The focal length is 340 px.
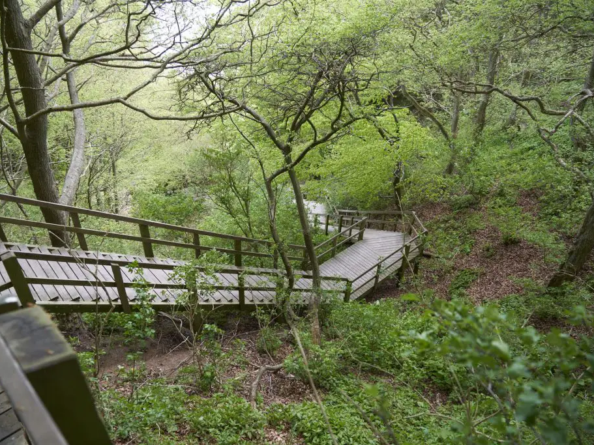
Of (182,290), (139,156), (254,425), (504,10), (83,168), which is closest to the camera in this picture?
(254,425)

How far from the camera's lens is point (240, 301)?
7511 mm

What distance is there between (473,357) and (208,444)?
3658mm

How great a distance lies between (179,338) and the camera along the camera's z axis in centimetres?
688

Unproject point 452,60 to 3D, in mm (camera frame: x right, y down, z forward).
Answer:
(6157, -6411, 13632)

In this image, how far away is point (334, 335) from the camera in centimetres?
800

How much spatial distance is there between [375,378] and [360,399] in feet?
3.42

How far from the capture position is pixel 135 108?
18.3 ft

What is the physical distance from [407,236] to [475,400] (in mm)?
10642

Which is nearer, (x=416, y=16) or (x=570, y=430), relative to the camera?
(x=570, y=430)

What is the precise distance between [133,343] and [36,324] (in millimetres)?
6040

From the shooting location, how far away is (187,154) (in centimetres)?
1874

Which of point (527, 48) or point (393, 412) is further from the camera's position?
point (527, 48)

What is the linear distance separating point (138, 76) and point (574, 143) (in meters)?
20.6

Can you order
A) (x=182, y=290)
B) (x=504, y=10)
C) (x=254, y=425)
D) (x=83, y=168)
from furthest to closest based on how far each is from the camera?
1. (x=83, y=168)
2. (x=504, y=10)
3. (x=182, y=290)
4. (x=254, y=425)

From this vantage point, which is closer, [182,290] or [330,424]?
[330,424]

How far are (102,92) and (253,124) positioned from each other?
338 inches

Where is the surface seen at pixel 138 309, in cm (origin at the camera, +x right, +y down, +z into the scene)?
(-279, 154, 583)

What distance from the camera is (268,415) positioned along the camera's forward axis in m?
4.79

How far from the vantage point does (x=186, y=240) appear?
14.7 metres

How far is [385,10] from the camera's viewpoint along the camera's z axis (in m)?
12.0

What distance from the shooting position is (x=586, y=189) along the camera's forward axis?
973 centimetres

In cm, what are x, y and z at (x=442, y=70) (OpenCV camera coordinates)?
(596, -625, 1412)
